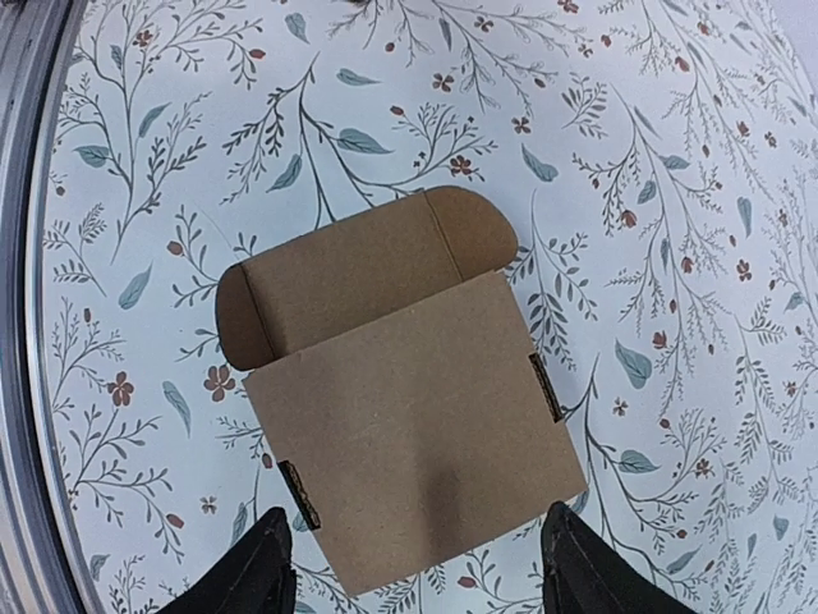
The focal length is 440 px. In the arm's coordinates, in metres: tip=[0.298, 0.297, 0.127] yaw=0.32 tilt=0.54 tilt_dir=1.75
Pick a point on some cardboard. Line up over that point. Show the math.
Cardboard: pixel (407, 409)
Where the gripper would land: (400, 463)
Gap right in the picture ≈ 0.002 m
Gap up in the picture ≈ 0.020 m
Picture right, in the arm's axes = (cos(yaw), sin(yaw)) = (cos(0.32), sin(0.32)) = (0.949, 0.315)
Picture up, in the arm's axes = (-sin(yaw), cos(yaw)) = (-0.315, 0.949)
Move = gap right × picture right + gap up × picture up = 0.002 × (0.949, 0.315) + 0.020 × (-0.315, 0.949) = (-0.004, 0.020) m
Target = tip + move = (0.298, 0.297) + (-0.004, 0.020) = (0.294, 0.317) m
Distance to move = √((-0.004)² + 0.020²) = 0.02040 m
Lined up before the move (within 0.02 m)? 0.02040 ≥ 0.02, so no
